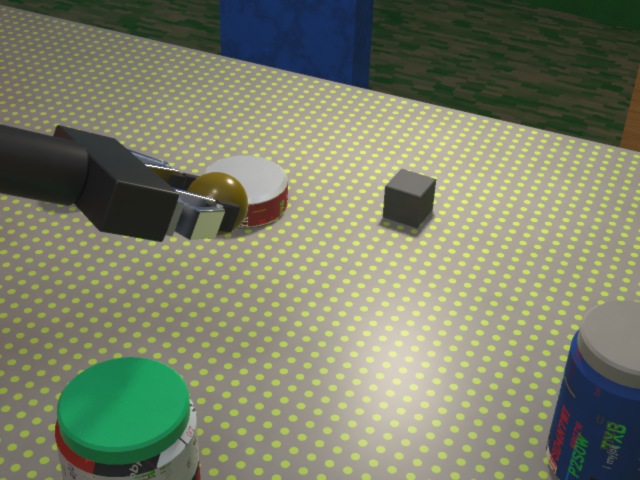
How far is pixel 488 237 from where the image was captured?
930 millimetres

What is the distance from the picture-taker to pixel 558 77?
3188 mm

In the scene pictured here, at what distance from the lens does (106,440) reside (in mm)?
570

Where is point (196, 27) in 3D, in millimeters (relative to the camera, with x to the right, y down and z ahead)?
(-435, -748, 3425)

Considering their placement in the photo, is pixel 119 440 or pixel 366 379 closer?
pixel 119 440

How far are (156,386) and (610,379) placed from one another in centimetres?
28.6

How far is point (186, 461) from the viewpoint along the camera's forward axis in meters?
0.602

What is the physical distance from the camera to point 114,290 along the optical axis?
0.850m

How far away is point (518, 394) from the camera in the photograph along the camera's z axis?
0.761 metres

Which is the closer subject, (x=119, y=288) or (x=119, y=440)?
(x=119, y=440)

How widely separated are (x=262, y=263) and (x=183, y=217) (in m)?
0.260

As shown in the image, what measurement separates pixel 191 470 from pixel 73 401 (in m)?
0.086

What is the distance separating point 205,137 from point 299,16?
1.549 meters

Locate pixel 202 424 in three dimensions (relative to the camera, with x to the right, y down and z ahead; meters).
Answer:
(-0.088, 0.138, 0.726)

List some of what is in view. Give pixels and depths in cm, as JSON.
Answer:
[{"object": "jar", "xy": [127, 423], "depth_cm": 58.2}]

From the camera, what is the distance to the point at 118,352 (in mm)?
787

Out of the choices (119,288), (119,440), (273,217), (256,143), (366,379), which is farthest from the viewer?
(256,143)

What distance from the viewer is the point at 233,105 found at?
1.128 metres
